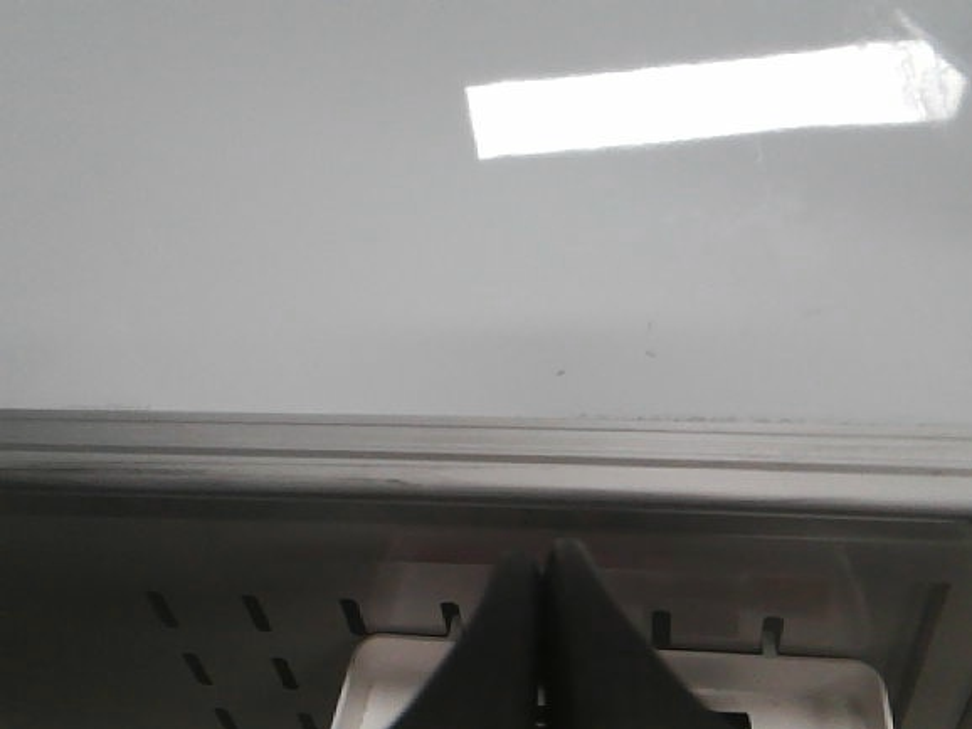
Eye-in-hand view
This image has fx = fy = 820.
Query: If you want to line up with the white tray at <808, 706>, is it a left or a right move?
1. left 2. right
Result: 2
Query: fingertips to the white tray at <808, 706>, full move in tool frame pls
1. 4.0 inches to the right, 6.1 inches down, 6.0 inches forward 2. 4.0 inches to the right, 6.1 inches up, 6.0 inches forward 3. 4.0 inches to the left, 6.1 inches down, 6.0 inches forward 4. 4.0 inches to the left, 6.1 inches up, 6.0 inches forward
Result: 1
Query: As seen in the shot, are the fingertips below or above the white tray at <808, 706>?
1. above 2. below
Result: 1
